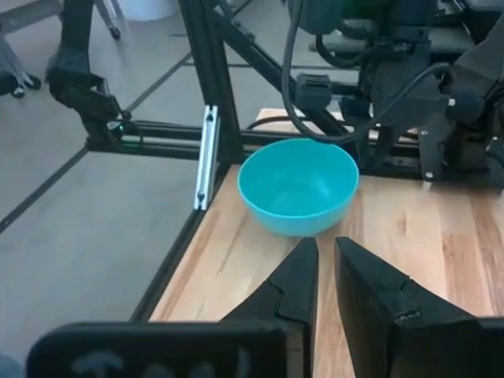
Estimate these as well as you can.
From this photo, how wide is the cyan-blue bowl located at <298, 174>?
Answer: Around 0.146 m
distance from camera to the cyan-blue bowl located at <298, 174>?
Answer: Around 0.482 m
